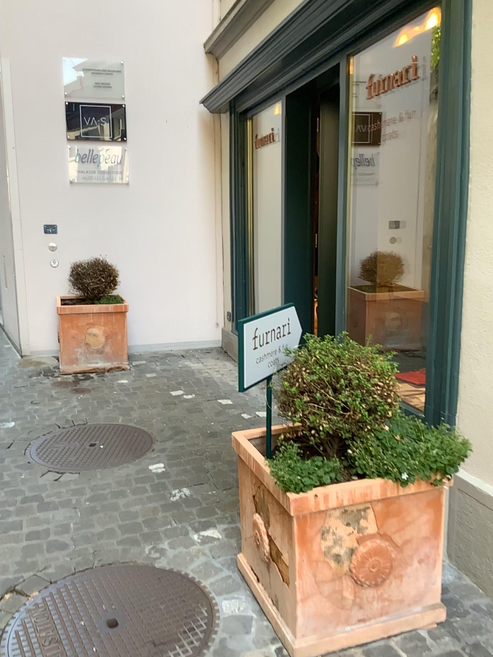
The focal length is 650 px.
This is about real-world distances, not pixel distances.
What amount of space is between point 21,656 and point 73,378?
9.90 ft

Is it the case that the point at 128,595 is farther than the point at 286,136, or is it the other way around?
the point at 286,136

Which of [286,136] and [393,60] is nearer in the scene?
[393,60]

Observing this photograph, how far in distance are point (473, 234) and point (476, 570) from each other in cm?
120

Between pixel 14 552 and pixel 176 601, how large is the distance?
764mm

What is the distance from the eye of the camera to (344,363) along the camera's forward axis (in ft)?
6.83

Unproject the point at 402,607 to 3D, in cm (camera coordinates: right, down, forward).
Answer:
(51, 91, 212)

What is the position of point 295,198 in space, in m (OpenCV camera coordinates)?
(0.34, -0.89, 4.49)

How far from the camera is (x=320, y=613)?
2009 millimetres

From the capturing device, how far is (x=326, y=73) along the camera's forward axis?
3775mm

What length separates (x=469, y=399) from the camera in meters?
2.36

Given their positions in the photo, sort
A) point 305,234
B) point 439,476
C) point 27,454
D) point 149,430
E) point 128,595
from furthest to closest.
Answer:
point 305,234 → point 149,430 → point 27,454 → point 128,595 → point 439,476

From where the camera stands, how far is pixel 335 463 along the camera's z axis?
2.01 meters

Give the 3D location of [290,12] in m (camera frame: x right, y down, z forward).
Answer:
(0.25, -1.85, 3.86)

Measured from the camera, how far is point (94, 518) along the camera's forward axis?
2.89 m

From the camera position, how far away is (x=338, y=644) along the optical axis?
2.04 metres

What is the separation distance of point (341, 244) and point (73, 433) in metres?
1.93

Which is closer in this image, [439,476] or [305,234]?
[439,476]

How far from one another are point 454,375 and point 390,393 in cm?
44

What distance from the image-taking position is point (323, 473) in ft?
6.43

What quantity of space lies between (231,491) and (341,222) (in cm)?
156

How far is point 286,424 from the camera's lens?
7.07ft

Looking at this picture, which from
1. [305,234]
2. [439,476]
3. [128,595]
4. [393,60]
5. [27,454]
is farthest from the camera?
[305,234]
